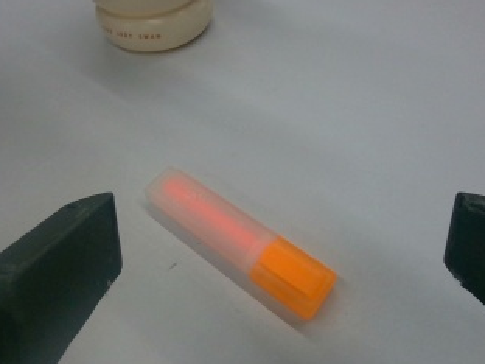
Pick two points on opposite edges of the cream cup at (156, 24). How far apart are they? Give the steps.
Actual size ~ 8.7 cm
Edges: (101, 24), (207, 24)
Apparent size = 207 - 101 = 106 px
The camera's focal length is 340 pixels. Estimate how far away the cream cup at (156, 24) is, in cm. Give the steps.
Depth = focal length * actual size / apparent size = 340 * 8.7 / 106 = 27.9 cm
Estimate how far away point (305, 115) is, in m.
0.241
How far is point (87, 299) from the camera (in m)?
0.076
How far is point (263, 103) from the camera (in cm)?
25.0
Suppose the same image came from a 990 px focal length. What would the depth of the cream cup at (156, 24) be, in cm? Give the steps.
Depth = focal length * actual size / apparent size = 990 * 8.7 / 106 = 81.3 cm
